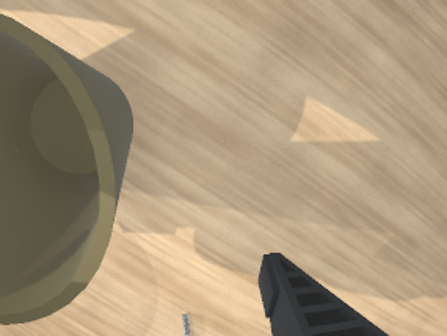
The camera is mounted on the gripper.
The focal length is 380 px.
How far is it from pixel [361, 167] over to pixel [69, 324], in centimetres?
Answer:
17.3 cm
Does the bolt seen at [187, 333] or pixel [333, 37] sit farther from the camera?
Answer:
The bolt seen at [187, 333]
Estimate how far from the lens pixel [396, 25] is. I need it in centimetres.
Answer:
16.3 cm
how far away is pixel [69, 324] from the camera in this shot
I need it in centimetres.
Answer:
18.4 cm
